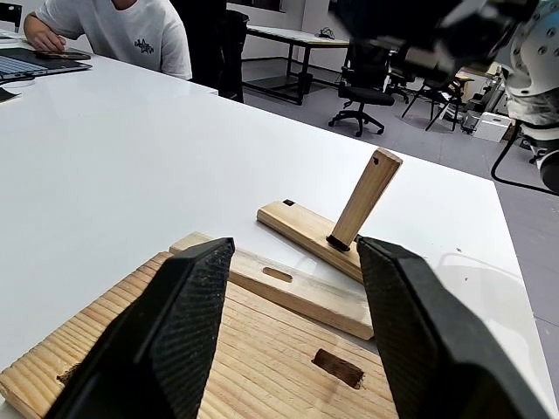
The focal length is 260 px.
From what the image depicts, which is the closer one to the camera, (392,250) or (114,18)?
(392,250)

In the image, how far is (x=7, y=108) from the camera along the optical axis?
0.493m

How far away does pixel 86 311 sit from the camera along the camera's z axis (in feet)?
0.611

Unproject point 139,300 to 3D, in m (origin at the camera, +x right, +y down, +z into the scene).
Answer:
(-0.034, 0.017, 0.060)

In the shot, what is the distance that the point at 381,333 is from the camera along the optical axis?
0.247 ft

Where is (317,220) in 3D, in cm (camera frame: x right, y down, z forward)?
(3.8, -0.7, 32.6)

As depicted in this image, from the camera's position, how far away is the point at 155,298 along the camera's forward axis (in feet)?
0.197

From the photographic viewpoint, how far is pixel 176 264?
0.229 feet

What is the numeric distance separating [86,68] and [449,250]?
1.055 meters

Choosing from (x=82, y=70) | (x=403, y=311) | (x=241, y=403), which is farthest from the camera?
(x=82, y=70)

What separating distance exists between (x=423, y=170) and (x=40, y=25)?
4.096 feet

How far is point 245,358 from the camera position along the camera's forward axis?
0.601 feet

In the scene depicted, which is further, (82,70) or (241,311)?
(82,70)

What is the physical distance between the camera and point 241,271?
0.241 meters

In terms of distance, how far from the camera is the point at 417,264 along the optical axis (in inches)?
2.72

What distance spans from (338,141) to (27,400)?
618 millimetres

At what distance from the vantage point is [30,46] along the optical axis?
0.860 metres

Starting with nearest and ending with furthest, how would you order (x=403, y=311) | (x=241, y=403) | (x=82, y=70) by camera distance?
(x=403, y=311) < (x=241, y=403) < (x=82, y=70)

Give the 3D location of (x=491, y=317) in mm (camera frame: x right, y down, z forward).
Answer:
(218, 97, 283)

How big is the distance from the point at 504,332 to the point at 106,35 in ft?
4.260

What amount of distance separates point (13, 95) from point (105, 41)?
534 mm

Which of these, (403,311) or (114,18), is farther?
(114,18)

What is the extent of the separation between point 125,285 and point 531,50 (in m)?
0.379
